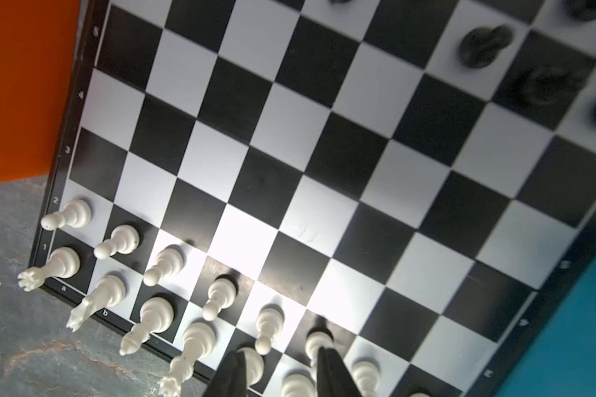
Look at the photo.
Prompt: how far do the fingers have to go forward to get to the small white plastic pawn at (122,244)
Response: Around 8.1 centimeters

Prompt: How much do the fingers need to go left or right to get in line with the white chessmen at (109,291)?
Response: Left 9.9 centimeters

Prompt: L/R offset to the small white plastic pawn at (122,244) from the tips?
Response: Left 8.7 centimeters

Prompt: How far must the end effector move forward until its tips are level with the white chessmen at (109,291)?
Response: Around 7.6 centimeters

